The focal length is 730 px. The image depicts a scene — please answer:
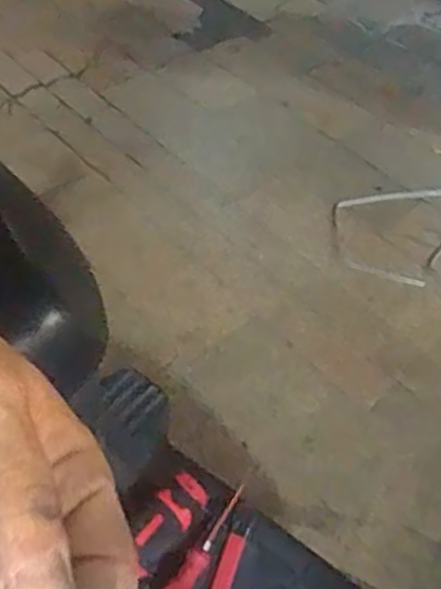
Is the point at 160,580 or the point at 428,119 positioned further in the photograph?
the point at 428,119

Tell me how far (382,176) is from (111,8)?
38.34 inches

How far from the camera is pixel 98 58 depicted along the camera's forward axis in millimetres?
1980

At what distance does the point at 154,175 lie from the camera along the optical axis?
5.726ft

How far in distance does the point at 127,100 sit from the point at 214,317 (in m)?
0.74

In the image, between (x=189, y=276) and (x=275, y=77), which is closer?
(x=189, y=276)

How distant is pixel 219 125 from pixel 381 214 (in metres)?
0.49

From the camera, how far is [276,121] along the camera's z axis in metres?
1.95

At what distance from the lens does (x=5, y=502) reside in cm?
17.7

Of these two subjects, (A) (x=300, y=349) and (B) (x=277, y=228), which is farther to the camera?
(B) (x=277, y=228)

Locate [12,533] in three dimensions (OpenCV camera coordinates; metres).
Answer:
(-0.047, 0.052, 0.175)

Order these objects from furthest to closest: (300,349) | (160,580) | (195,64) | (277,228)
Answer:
(195,64), (277,228), (300,349), (160,580)

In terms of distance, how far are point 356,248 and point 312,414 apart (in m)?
0.44

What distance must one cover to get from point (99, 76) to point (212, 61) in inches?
13.31

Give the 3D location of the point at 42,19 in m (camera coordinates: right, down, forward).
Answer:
(-0.512, -0.787, 2.000)

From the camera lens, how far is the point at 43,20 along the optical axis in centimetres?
200.0

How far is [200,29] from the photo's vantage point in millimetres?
2157

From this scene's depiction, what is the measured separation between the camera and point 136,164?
1.76m

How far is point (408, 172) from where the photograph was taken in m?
1.82

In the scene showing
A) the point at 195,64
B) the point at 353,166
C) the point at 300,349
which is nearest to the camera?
the point at 300,349

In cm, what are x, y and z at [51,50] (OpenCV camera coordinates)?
(-47.5, -68.1, 196.1)

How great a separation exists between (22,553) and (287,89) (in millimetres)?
1998

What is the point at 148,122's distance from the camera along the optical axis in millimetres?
1862
